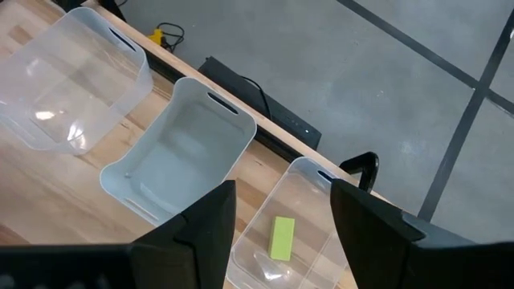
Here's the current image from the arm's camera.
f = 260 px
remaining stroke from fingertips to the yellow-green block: 22.5 cm.
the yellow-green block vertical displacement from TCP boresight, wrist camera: Down: 20.0 cm.
